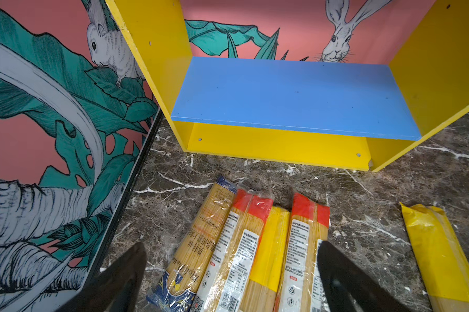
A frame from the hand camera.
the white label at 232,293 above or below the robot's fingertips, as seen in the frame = Below.
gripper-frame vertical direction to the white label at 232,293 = Down.
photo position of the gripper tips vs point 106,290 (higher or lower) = Higher.
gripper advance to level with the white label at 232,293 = 10.5 cm.
